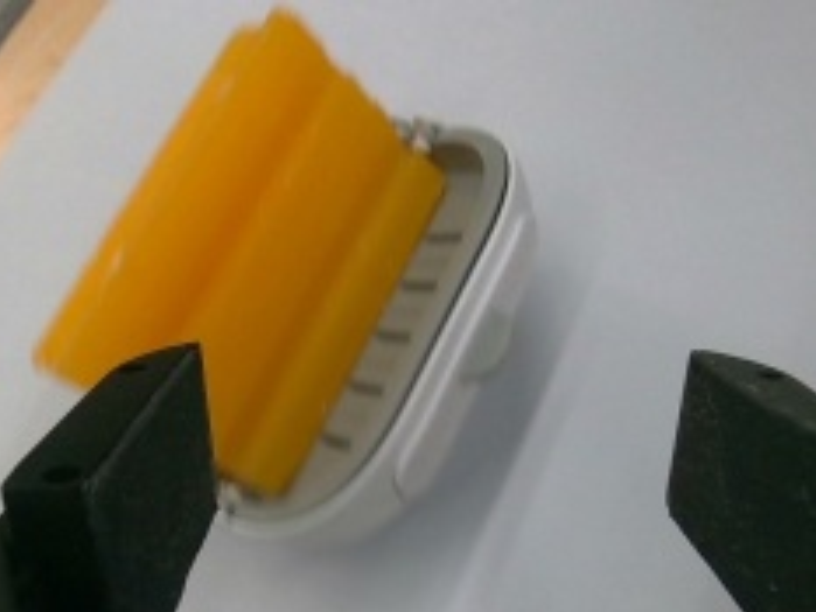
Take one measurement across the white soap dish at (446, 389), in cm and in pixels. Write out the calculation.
Real size ≈ 12.6 cm
Edge pixels: (303, 545), (499, 142)
Size in pixels = √((499 - 303)² + (545 - 142)²) = 448 px
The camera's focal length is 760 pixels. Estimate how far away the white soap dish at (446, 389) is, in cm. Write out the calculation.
Depth = focal length × real size / size in pixels = 760 × 12.6 / 448 = 21.4 cm
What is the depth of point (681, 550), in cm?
22.1
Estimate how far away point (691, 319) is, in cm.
24.1
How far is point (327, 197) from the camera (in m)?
0.208
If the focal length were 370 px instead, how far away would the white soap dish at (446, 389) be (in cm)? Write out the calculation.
Depth = focal length × real size / size in pixels = 370 × 12.6 / 448 = 10.4 cm
